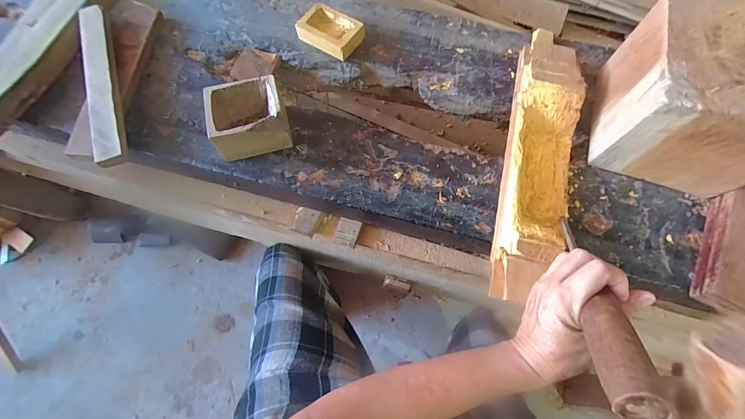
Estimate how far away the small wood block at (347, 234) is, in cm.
49.4
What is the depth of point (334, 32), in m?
0.532
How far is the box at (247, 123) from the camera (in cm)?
46.6
